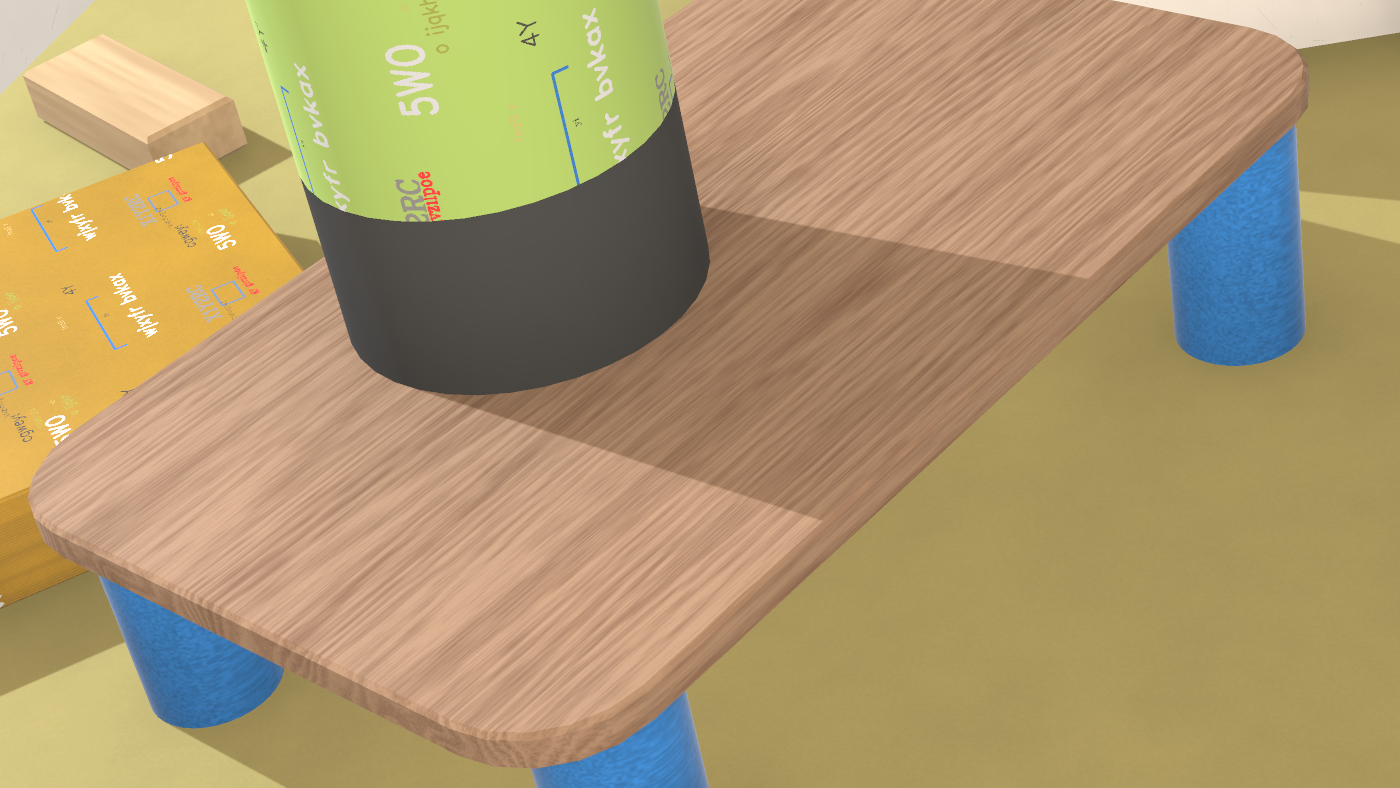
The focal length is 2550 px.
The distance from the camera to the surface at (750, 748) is 0.493 meters.
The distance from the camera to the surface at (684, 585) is 0.437 meters.
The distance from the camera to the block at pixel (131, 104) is 0.733 meters.
